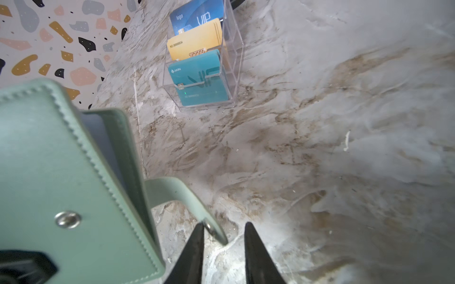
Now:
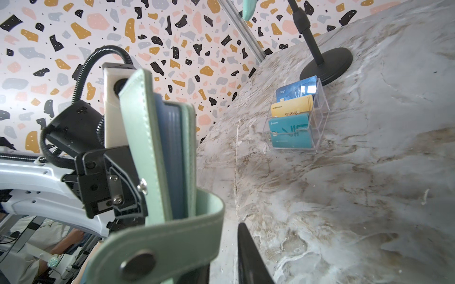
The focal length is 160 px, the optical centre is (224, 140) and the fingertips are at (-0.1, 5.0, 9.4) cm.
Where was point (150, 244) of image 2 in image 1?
out of view
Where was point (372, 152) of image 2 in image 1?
[293, 95]
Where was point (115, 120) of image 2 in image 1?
out of view
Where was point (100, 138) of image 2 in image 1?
out of view
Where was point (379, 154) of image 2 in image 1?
[300, 96]
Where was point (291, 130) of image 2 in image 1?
[200, 79]
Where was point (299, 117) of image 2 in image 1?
[207, 58]
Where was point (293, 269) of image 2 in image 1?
[227, 261]
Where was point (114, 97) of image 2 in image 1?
out of view
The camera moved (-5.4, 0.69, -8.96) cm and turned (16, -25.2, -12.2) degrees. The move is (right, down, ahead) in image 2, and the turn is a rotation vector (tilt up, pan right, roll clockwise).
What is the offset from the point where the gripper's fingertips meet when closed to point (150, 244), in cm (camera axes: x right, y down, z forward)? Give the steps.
In image 1: out of view, so can't triangulate
Depth by eye ≈ 5.0 cm
Right of the camera ≈ -2.3 cm
Down from the camera ≈ 3.0 cm
From the fingertips = (right, down, depth) - fingertips = (-2.3, 3.0, 5.0) - (-0.1, 5.0, 9.4) = (-2.2, -2.0, -4.4) cm
Between the fingers? no
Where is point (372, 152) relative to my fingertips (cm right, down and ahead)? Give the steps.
In image 1: (293, 95)
Lens distortion: small
Corrected for the turn = (293, 95) rotated by (-16, 25.2, 12.2) degrees = (407, 163)
Disparity in x = 407 - 372 = 35 px
Pixels from centre = 407 - 224 = 183 px
Depth = (focal length * move right - pixels from centre * move ahead) / disparity = (160 * (-5.4) - 183 * (-8.96)) / 35 = (-864 - (-1639.68)) / 35 = 775.68 / 35 = 22.2 cm
Right of the camera = (x - centre x) * depth / focal length = (372 - 224) * 22.2 / 160 = 20.5 cm
Down from the camera = (y - centre y) * depth / focal length = (152 - 140) * 22.2 / 160 = 1.7 cm
From the fingertips = (right, down, depth) - fingertips = (20.5, 1.7, 22.2) - (-0.1, 5.0, 9.4) = (20.6, -3.3, 12.8) cm
Between the fingers? no
